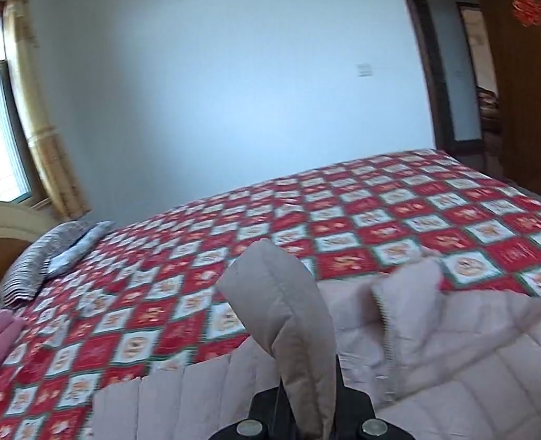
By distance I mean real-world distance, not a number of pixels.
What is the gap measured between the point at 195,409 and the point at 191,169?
6.688ft

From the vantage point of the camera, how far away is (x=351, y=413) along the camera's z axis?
75 mm

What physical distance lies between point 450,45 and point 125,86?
3.52 metres

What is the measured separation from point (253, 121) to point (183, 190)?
2.183 feet

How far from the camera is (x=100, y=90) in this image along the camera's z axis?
1976 mm

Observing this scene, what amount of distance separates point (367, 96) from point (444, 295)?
1939mm

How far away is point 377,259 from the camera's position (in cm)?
50.8

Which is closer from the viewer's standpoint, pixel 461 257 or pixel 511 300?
pixel 511 300

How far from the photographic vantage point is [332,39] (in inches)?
73.85

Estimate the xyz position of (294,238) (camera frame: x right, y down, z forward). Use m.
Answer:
(0.051, 0.040, 0.690)

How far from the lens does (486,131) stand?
3.49 m

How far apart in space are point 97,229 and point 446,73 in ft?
12.72

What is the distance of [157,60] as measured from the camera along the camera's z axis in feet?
6.33

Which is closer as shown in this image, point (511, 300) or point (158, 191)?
point (511, 300)

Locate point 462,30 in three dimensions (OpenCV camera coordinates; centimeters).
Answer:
(221.0, -250.5, 299.8)

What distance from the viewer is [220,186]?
2.20 m

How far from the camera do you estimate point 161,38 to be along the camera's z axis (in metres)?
1.88

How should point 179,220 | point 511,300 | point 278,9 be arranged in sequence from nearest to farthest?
point 511,300 < point 179,220 < point 278,9

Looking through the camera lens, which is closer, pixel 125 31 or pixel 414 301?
pixel 414 301

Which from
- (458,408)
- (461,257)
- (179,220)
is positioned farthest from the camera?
(179,220)

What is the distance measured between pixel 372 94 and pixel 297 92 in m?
0.49

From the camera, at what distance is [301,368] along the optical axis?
0.09m

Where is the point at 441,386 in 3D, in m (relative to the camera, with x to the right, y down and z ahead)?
(0.151, 0.143, 0.229)
